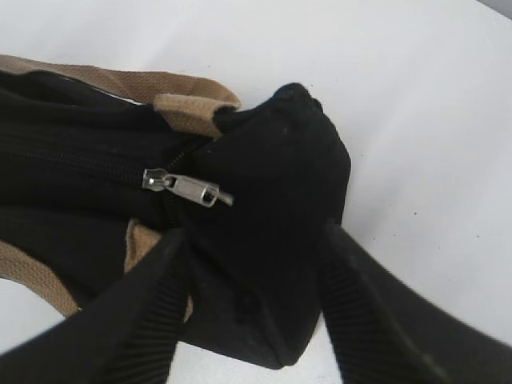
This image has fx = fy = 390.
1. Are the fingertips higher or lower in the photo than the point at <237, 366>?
The fingertips are higher in the photo.
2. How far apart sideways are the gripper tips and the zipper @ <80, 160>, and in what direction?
Close to 7.1 centimetres left.
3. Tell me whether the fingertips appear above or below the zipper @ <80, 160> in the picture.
The fingertips appear below the zipper @ <80, 160> in the picture.
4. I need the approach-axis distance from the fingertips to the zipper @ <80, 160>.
I'd say 5.4 centimetres.
